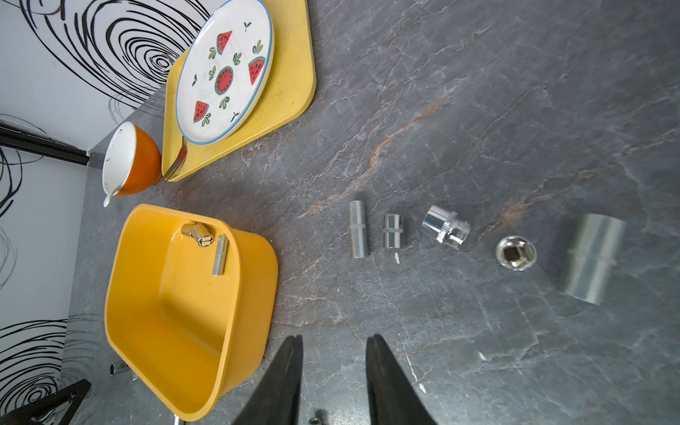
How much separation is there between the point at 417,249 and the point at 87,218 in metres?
0.772

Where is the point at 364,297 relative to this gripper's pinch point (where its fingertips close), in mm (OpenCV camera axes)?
(27, 19, 113)

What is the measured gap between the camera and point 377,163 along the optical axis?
0.222m

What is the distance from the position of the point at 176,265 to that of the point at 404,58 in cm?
38.4

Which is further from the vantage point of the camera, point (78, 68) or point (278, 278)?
point (78, 68)

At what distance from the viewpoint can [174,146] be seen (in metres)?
0.406

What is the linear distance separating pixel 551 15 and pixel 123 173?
0.599 m

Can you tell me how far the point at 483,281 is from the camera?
16.8 centimetres

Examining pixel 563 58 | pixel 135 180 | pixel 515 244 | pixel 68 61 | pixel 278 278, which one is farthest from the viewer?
pixel 68 61

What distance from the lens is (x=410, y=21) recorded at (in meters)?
0.228

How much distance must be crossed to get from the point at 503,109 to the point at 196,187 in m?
0.385

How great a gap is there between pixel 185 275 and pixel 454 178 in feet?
1.163

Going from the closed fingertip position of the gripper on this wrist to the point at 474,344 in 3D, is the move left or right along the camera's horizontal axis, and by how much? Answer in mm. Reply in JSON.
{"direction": "right", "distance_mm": 98}

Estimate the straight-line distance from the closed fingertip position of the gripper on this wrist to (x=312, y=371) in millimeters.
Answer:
156

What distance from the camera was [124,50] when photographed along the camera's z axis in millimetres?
438

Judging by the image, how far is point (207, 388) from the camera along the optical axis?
23.3 cm

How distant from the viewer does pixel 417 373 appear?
0.180 m

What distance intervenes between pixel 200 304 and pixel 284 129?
23.5 cm

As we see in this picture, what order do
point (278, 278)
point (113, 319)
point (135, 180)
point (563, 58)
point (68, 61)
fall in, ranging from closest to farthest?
point (563, 58) → point (278, 278) → point (113, 319) → point (135, 180) → point (68, 61)

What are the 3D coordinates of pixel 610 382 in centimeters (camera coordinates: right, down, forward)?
(15.5, 8.9, 13.2)

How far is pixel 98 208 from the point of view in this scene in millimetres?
550

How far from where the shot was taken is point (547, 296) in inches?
5.93

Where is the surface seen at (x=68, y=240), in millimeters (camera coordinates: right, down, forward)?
(-656, 66, 589)

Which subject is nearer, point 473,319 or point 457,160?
point 473,319

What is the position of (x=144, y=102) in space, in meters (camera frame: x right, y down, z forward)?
(-0.407, -0.220, 0.513)

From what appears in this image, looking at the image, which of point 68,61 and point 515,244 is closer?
point 515,244

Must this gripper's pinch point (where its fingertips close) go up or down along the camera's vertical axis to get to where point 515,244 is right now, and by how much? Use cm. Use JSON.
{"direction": "up", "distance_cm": 3.2}
